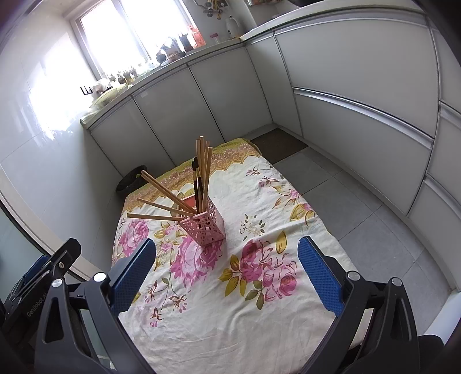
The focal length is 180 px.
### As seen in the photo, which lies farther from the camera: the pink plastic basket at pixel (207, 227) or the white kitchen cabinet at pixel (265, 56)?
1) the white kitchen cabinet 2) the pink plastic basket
1)

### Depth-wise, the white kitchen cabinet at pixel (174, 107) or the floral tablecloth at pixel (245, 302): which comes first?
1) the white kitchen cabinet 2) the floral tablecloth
2)

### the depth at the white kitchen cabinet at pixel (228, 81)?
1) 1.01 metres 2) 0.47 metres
1)

